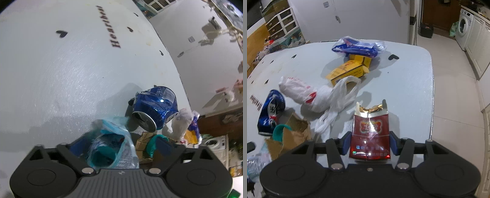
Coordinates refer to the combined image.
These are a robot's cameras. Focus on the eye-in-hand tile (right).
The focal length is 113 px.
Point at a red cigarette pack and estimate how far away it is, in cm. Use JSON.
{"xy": [371, 129], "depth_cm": 14.0}
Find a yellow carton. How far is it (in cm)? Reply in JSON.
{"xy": [347, 71], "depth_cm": 20.9}
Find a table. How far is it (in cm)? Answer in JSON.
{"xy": [411, 79], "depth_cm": 22.6}
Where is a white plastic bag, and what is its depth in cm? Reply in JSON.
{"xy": [318, 96], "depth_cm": 18.4}
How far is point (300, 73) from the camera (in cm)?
29.8
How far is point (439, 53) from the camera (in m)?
1.419
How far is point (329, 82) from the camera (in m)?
0.251
